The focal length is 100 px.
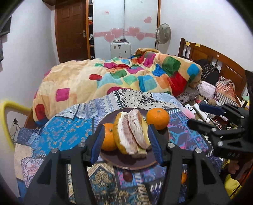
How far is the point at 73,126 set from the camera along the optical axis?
26.7 centimetres

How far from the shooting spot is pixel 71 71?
610 millimetres

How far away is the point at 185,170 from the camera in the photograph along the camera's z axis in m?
0.160

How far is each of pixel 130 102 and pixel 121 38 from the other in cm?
160.5

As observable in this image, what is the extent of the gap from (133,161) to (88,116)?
307mm

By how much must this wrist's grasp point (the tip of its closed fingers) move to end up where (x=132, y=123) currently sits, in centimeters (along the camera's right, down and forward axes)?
(1.2, 1.1, 6.6)

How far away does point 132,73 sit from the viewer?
2.134 ft

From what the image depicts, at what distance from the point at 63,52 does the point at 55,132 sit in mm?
2552

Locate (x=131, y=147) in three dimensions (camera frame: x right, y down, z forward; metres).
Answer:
(0.010, 0.086, 0.170)

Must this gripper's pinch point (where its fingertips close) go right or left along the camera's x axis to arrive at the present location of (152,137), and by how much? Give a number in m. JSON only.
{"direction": "right", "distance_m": 0.026}

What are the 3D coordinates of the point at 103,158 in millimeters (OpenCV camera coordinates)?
(-57, 138, 201)

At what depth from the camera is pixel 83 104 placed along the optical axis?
42.7 centimetres

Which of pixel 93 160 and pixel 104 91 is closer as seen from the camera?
pixel 93 160

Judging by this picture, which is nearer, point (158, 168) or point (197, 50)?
point (158, 168)

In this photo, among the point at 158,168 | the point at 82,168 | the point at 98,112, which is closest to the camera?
the point at 82,168

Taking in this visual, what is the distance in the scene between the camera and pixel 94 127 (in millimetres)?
275

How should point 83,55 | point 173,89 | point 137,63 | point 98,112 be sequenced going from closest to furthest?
point 98,112 < point 173,89 < point 137,63 < point 83,55

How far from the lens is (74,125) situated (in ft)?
0.881

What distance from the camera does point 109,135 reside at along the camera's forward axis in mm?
192

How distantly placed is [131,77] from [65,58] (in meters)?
2.366

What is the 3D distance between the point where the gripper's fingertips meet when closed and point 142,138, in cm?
7.2

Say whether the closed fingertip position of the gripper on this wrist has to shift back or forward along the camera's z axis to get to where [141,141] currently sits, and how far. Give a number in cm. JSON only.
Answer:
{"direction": "forward", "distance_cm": 5.2}

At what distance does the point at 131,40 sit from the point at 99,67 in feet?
4.808

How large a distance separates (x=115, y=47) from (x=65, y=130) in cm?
158.5

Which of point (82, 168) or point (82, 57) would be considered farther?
point (82, 57)

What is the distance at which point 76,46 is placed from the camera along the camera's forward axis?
1.918m

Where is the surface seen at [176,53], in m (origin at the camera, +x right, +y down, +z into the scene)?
(0.918, -0.886, 1.474)
